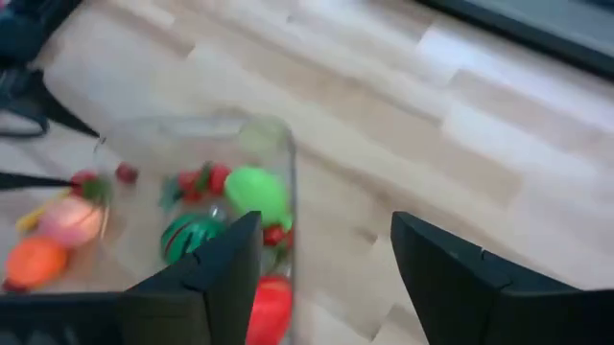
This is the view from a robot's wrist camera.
**Question:** checking depth order, the spot at pixel [421, 256] or the spot at pixel [259, 46] nearer the camera?
**Answer:** The spot at pixel [421, 256]

**Question:** How far away does the spot at pixel [557, 140] sit from the point where this was shot, in cm?
**Answer:** Roughly 32.2 cm

**Question:** Give me the range from the camera to the spot at pixel [30, 213]. Report lengths in cm.
**Answer:** Roughly 36.4 cm

**Question:** What's the straight distance from the spot at pixel [557, 140] over to the spot at pixel [421, 256], in cm?
**Answer:** Roughly 33.6 cm

